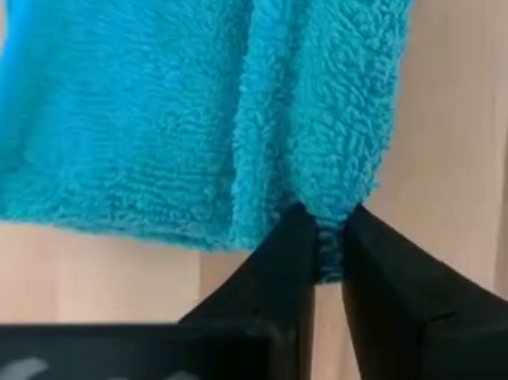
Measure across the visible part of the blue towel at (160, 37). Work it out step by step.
Actual span: about 10.5 cm
Opposite edges: (8, 12), (396, 78)
Apparent span = sqrt((396 - 8)^2 + (78 - 12)^2) = 394 px
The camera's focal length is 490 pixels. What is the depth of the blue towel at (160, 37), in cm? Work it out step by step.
Distance = focal length * actual span / apparent span = 490 * 10.5 / 394 = 13.1 cm
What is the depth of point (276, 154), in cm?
11.8
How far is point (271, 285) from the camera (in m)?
0.068
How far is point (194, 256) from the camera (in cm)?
14.8
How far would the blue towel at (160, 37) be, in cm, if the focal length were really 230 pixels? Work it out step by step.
Distance = focal length * actual span / apparent span = 230 * 10.5 / 394 = 6.1 cm
